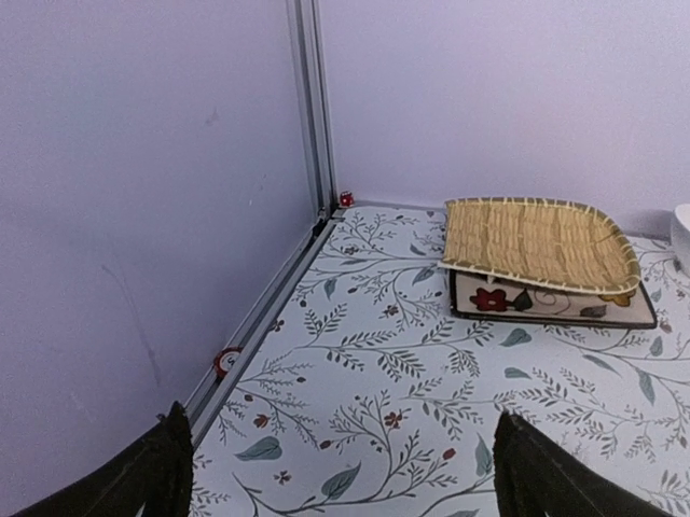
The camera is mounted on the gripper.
> Guess how far the spot at pixel (x=176, y=61) is from the lens. Answer in inches. Just the number.
9.9
> Report the depth value at the spot at pixel (x=574, y=154). Answer in inches. Just the number.
15.8
> distance camera the spot at pixel (x=385, y=237)
Answer in inches. Just the number.
17.3
> Between the spot at pixel (x=336, y=325) and the spot at pixel (x=522, y=101), what's closest to the camera?
spot at pixel (x=336, y=325)
> How much distance separates the camera from the spot at pixel (x=430, y=222) (inches)? Just the number.
18.0
